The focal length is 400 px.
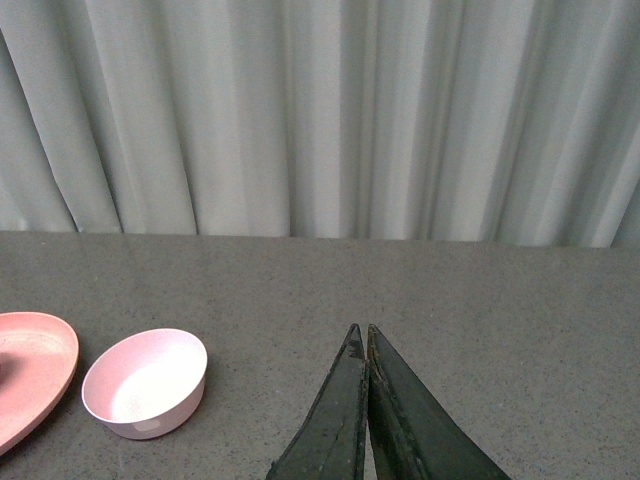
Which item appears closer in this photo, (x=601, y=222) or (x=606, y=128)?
(x=606, y=128)

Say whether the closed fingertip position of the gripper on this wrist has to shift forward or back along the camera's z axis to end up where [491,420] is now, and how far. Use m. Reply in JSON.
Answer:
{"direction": "forward", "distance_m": 0.301}

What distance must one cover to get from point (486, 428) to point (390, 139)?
1.471ft

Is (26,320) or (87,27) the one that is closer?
(26,320)

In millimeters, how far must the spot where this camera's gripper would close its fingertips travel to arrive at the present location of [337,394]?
27

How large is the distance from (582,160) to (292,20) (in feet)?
1.682

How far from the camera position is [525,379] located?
1.464 ft

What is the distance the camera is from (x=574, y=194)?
2.259 feet

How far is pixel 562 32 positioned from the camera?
575 millimetres

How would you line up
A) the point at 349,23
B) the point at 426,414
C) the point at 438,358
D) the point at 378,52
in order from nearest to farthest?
the point at 426,414
the point at 438,358
the point at 349,23
the point at 378,52

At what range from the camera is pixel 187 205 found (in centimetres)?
71.7

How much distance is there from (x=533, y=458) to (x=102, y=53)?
2.364 feet

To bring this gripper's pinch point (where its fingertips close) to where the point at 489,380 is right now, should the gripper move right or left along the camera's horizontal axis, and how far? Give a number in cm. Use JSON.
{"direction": "right", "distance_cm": 18.2}

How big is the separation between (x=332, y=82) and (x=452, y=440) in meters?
0.599

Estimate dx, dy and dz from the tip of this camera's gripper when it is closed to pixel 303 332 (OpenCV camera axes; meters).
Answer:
(-0.030, 0.091, 0.414)

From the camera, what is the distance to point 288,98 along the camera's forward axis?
2.086 ft

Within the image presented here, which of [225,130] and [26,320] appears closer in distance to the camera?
[26,320]

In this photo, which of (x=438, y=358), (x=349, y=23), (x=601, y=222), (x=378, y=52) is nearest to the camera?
(x=438, y=358)

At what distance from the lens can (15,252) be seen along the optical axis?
0.690m

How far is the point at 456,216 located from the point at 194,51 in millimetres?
513

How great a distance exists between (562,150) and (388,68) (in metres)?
0.310

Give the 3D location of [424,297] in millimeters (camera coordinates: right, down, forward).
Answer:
(150, 76, 574)

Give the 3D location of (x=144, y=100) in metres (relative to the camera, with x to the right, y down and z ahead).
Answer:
(-0.269, -0.221, 0.604)

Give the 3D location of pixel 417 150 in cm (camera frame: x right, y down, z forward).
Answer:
(15.9, -15.5, 65.2)

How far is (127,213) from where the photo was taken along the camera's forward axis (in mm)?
737

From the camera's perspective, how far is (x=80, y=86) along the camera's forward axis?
62.6 centimetres

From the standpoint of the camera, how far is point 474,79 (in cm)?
60.9
